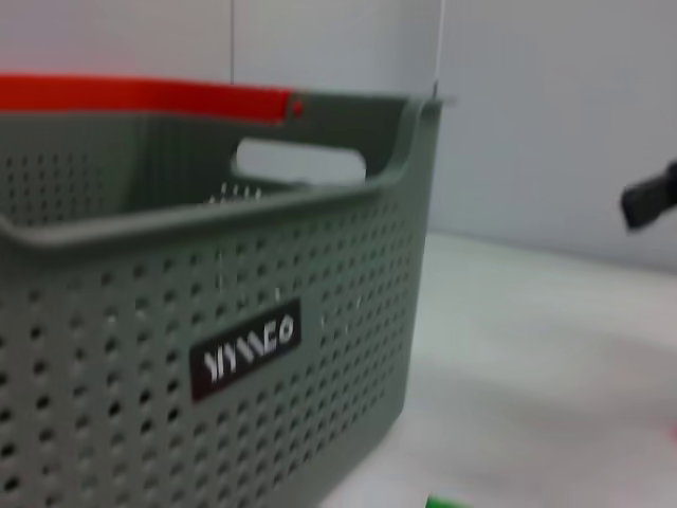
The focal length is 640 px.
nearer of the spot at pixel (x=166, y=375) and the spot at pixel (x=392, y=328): the spot at pixel (x=166, y=375)
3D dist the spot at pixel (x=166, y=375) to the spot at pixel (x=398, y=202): 0.152 metres
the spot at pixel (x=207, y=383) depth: 0.217 metres
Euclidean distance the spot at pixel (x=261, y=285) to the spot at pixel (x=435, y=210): 0.685 metres
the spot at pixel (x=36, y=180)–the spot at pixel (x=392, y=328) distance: 0.251 metres
